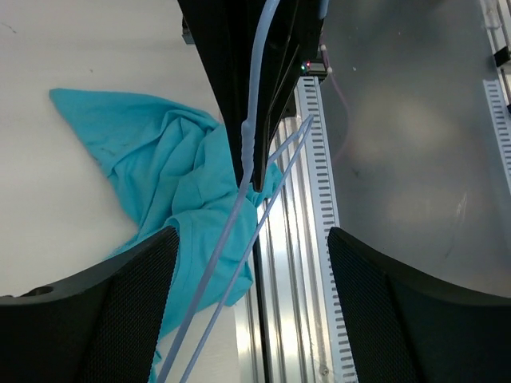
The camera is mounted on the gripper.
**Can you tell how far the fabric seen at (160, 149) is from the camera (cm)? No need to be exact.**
about 43cm

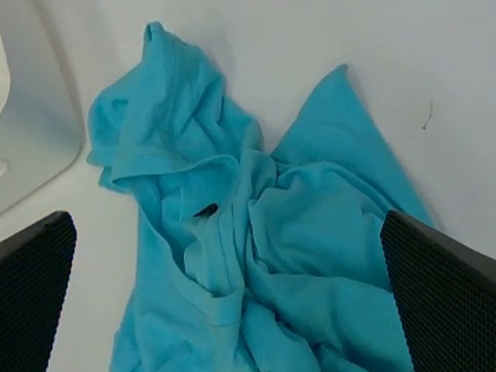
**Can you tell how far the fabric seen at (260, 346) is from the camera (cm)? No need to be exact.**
about 33cm

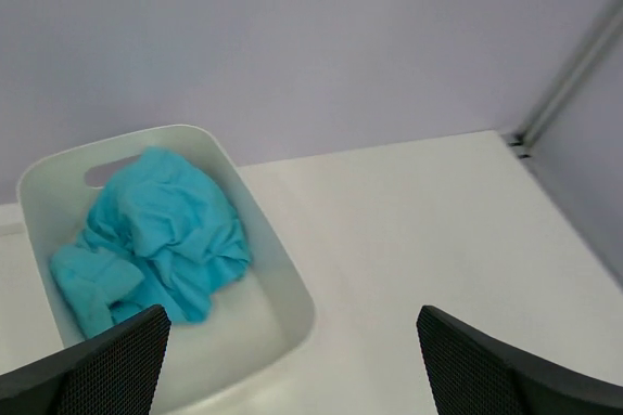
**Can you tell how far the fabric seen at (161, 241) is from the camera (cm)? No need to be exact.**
about 42cm

